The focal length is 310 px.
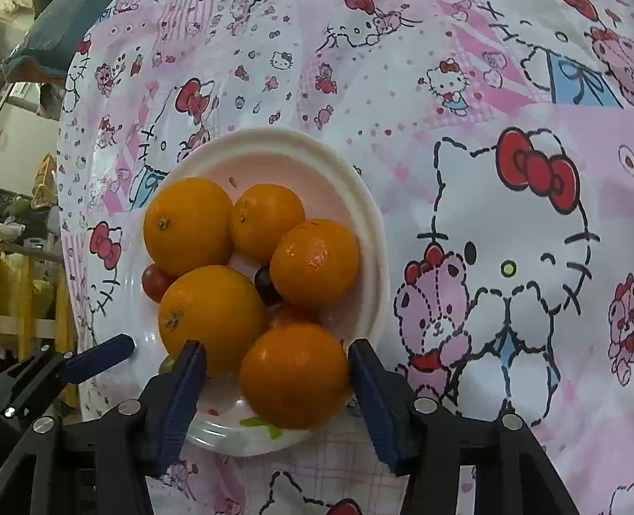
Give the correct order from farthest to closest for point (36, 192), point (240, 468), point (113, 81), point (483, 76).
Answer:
point (36, 192) → point (113, 81) → point (240, 468) → point (483, 76)

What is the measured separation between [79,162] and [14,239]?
114.5 centimetres

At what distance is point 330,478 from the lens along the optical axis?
5.36 inches

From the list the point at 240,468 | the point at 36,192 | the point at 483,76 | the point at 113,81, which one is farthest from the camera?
the point at 36,192

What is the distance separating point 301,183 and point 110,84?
0.350m

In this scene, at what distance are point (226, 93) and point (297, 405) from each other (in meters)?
0.223

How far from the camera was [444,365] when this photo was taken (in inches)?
4.69

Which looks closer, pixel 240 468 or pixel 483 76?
pixel 483 76

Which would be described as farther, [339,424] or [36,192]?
[36,192]

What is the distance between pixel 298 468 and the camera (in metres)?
0.145

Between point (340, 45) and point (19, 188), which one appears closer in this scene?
point (340, 45)

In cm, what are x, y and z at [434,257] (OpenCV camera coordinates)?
(5.4, 0.0, 13.5)

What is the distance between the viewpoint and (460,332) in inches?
4.67

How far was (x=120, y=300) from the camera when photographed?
227mm

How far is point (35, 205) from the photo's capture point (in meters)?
1.350

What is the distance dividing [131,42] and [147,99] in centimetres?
13.3

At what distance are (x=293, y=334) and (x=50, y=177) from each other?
82.97 inches

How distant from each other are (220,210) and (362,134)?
9.2 centimetres

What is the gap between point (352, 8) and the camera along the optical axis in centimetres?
17.1

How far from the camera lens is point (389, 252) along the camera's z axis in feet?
0.486

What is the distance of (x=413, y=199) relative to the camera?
144 mm

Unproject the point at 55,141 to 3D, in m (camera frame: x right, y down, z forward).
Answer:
(-1.949, -0.933, 1.630)

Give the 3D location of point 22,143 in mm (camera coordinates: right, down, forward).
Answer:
(-2080, -881, 1380)
